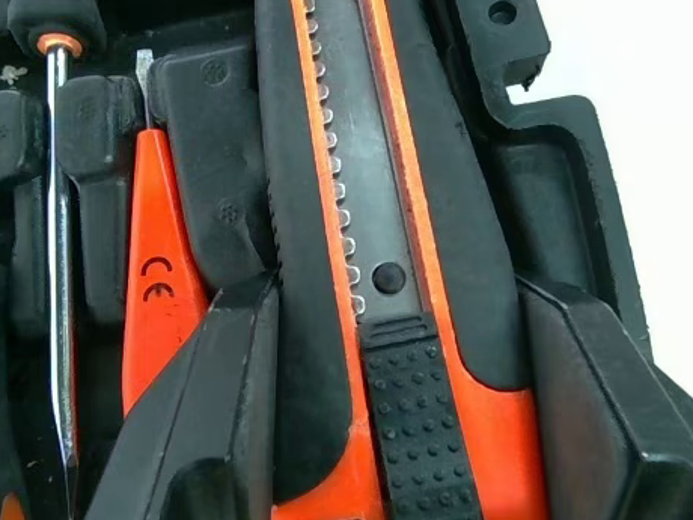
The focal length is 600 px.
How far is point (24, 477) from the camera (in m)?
0.107
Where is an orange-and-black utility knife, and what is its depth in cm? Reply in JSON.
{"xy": [407, 442], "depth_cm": 8.8}
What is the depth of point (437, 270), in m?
0.098
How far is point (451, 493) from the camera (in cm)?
8.4
